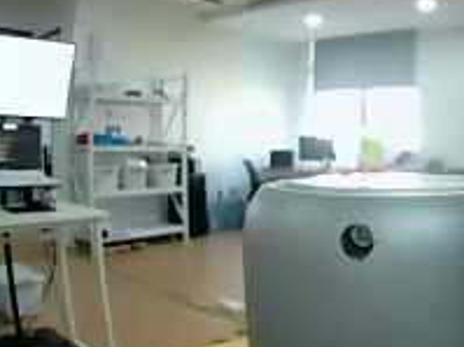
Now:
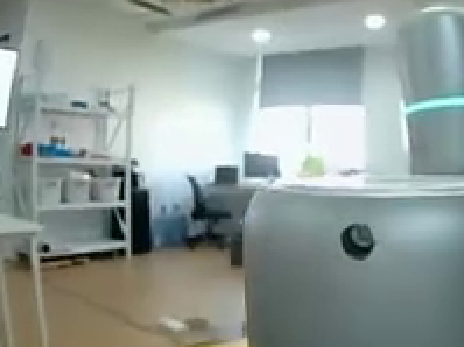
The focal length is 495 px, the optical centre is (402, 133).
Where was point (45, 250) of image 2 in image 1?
[105, 235]
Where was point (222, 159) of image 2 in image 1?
[277, 143]
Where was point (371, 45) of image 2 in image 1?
[424, 27]
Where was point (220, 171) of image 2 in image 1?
[275, 155]
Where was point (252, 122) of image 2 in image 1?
[307, 105]
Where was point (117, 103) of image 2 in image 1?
[172, 91]
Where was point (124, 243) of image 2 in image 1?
[182, 227]
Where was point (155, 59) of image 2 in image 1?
[208, 47]
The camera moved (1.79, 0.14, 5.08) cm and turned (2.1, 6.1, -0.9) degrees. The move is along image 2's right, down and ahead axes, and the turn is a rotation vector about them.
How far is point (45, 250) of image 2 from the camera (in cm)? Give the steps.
In image 1: (105, 235)
Lens distortion: too large to triangulate
Depth by eye ≈ 345.9 cm
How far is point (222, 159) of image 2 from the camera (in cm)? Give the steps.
In image 1: (277, 143)
Lens distortion: too large to triangulate
Depth by eye ≈ 582.4 cm
